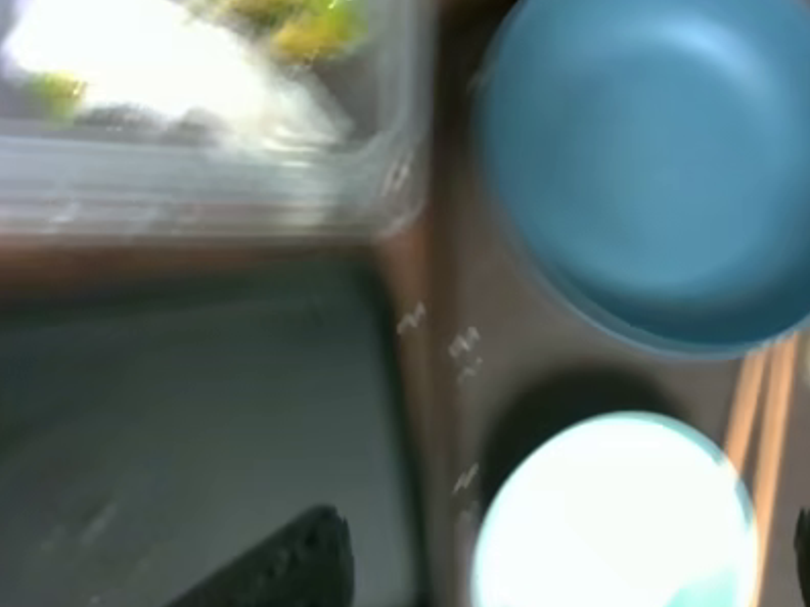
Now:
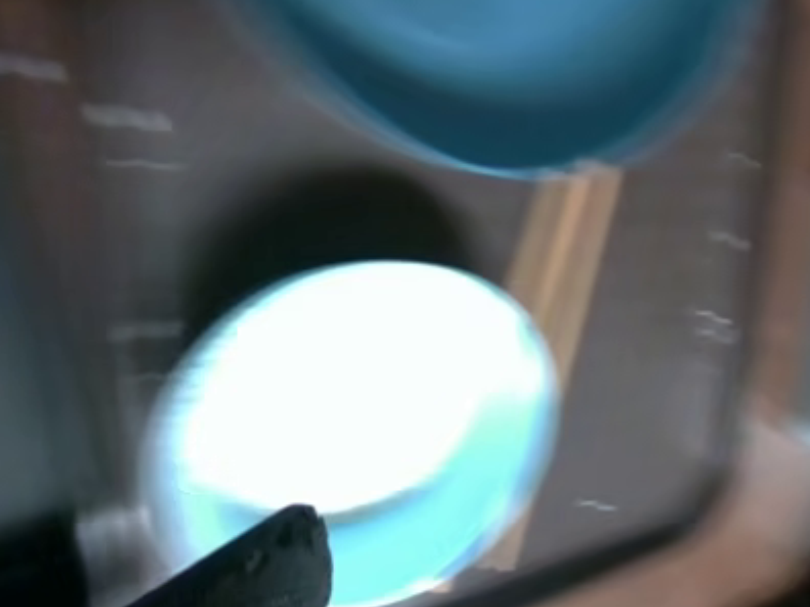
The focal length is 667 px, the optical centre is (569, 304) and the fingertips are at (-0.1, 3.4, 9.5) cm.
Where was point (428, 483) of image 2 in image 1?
out of view
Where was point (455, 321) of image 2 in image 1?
[677, 476]
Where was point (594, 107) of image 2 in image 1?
[774, 301]
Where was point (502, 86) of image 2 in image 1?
[705, 298]
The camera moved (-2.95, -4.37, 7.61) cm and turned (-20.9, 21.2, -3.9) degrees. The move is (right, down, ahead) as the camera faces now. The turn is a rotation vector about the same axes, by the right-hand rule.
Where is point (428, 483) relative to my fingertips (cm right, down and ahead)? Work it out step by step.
In image 1: out of view, so can't triangulate
Depth ~ 26.6 cm
Right of the camera = (x - centre x) * depth / focal length = (428 - 569) * 26.6 / 667 = -5.6 cm
Down from the camera = (y - centre y) * depth / focal length = (483 - 304) * 26.6 / 667 = 7.1 cm
From the fingertips = (right, down, depth) - fingertips = (-5.6, 7.1, 26.6) - (-0.1, 3.4, 9.5) = (-5.5, 3.7, 17.1) cm
Would closing now pinch that exact spot? no
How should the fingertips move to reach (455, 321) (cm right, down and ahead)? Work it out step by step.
In image 1: (677, 476)
Lens distortion: small
With the camera's turn undone = (677, 476) rotated by (20.9, -21.2, 3.9) degrees = (421, 225)
Parallax in y = 225 - 321 = -96 px
Pixels from centre = 225 - 304 = -79 px
Depth = (focal length * move down - pixels from centre * move ahead) / parallax = (667 * (-4.37) - (-79) * 7.61) / (-96) = (-2914.79 - (-601.19)) / (-96) = -2313.6 / (-96) = 24.1 cm
Right of the camera = (x - centre x) * depth / focal length = (455 - 569) * 24.1 / 667 = -4.1 cm
Down from the camera = (y - centre y) * depth / focal length = (321 - 304) * 24.1 / 667 = 0.6 cm
From the fingertips = (right, down, depth) - fingertips = (-4.1, 0.6, 24.1) - (-0.1, 3.4, 9.5) = (-4.0, -2.8, 14.6) cm
Would closing now pinch that exact spot? no
